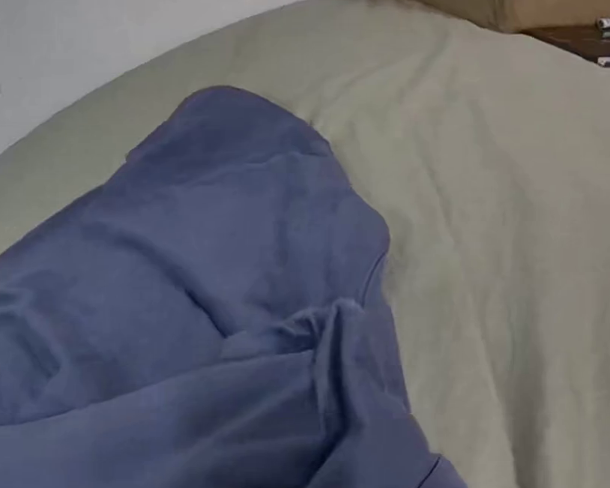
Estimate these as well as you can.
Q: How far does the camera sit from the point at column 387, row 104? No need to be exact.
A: 0.37 m
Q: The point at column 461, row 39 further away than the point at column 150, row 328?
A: Yes
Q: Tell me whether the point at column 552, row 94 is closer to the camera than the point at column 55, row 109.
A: Yes
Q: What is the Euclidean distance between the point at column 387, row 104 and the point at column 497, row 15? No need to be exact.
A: 0.29 m
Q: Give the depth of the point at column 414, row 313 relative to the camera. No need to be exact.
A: 0.20 m
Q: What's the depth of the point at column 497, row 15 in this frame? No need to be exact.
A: 0.50 m
